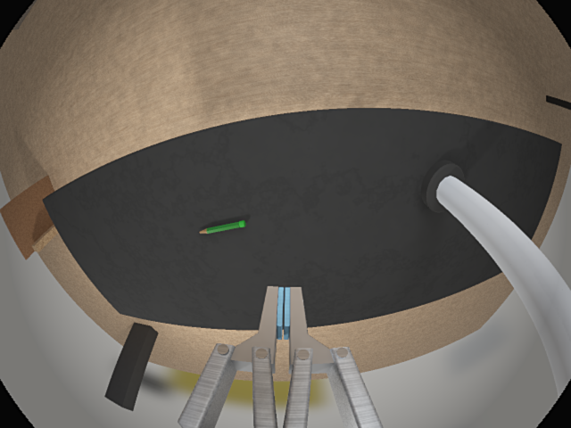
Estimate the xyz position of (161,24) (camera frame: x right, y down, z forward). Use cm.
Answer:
(-64.5, -99.0, 59.7)

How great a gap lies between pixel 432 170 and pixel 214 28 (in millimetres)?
1075

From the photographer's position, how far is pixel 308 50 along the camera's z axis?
73.4 centimetres

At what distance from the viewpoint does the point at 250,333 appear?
198.5 centimetres

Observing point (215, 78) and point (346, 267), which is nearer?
point (346, 267)

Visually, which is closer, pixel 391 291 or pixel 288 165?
pixel 288 165

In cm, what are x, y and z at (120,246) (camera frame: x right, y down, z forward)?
(-37.4, 7.4, 35.7)

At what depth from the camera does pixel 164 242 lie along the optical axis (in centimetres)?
34.4

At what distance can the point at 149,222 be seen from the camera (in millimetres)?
321

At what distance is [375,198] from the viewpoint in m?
0.295

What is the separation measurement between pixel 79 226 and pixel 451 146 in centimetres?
80.7

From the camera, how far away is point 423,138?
24.2cm

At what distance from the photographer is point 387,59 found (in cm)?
72.4

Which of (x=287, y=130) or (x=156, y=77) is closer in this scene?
(x=287, y=130)

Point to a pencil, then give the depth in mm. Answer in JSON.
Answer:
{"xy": [223, 227], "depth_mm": 313}

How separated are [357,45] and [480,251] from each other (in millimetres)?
983

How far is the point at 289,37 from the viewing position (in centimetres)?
69.8

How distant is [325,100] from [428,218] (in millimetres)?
781
